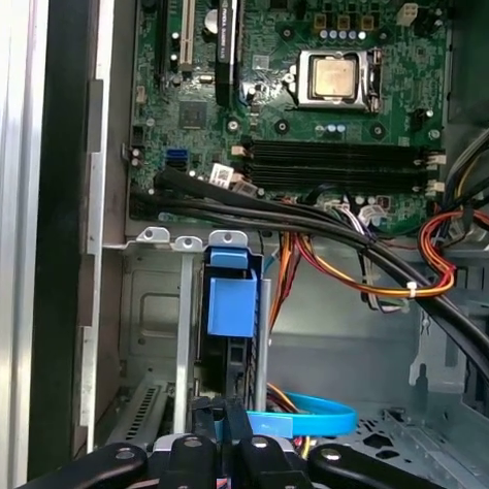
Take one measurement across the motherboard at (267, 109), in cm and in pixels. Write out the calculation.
Real size: about 24.6 cm
Edge pixels: (133, 104), (442, 117)
Size in the image = sqrt((442 - 133)^2 + (117 - 104)^2) = 309 px
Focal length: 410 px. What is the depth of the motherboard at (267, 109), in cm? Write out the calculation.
Depth = focal length * real size / size in the image = 410 * 24.6 / 309 = 32.6 cm
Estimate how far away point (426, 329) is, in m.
0.278
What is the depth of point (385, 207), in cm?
31.4
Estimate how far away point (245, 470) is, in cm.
10.2
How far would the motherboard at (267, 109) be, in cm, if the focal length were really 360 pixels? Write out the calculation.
Depth = focal length * real size / size in the image = 360 * 24.6 / 309 = 28.7 cm
